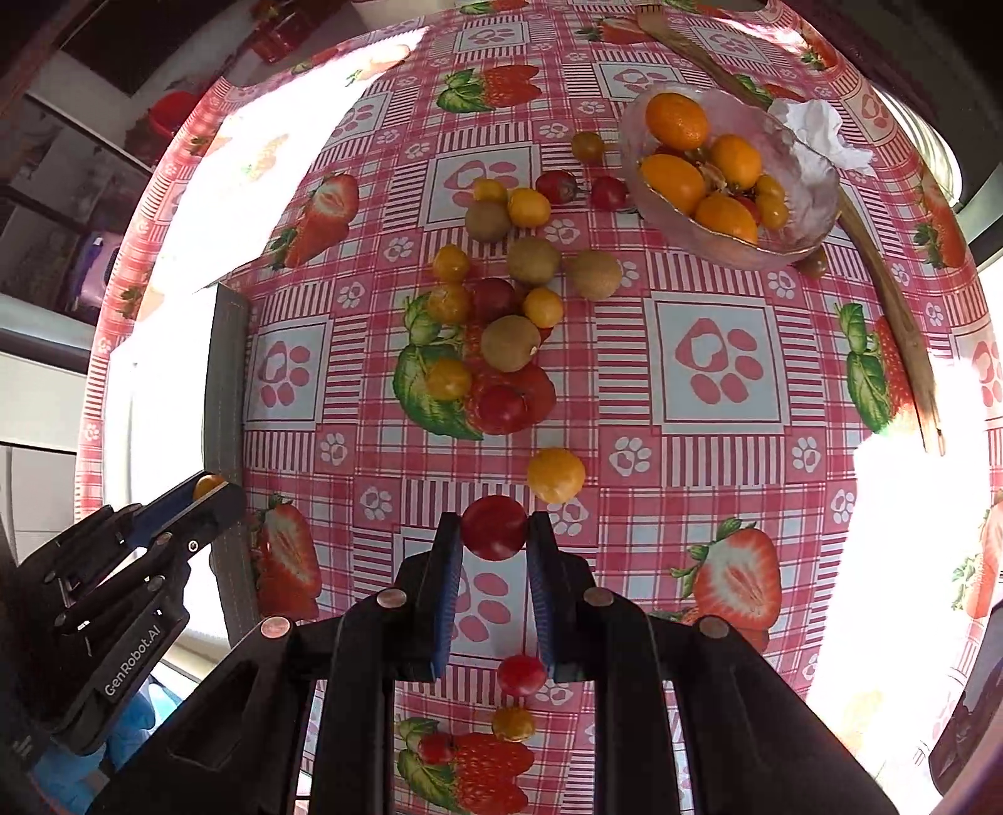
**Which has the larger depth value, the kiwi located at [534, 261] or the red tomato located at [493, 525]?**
The kiwi is further away.

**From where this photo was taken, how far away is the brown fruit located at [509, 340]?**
About 0.170m from the camera.

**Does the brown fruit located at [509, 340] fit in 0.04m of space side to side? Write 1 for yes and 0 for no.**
1

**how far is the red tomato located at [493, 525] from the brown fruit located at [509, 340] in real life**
My estimate is 0.088m.

